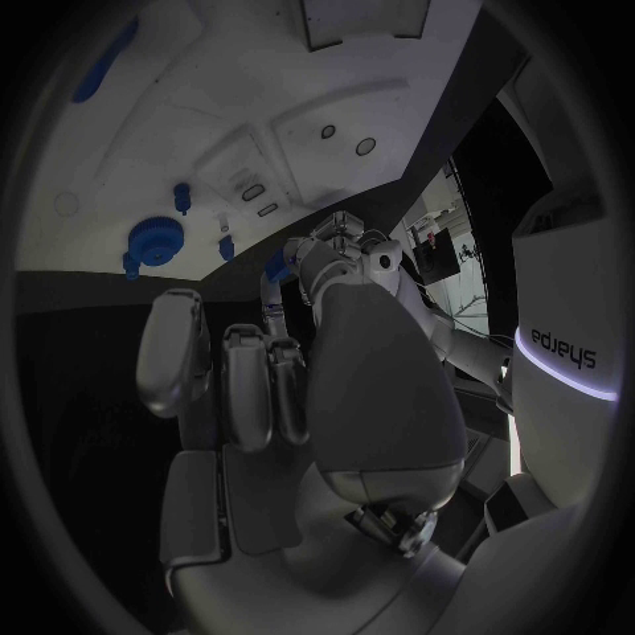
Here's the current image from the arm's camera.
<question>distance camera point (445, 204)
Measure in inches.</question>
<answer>48.5</answer>
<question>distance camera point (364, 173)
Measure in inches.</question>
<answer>7.6</answer>
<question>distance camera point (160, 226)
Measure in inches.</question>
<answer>4.8</answer>
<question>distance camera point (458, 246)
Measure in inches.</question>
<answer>105.9</answer>
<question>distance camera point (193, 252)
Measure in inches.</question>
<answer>8.2</answer>
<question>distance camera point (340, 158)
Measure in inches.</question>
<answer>6.0</answer>
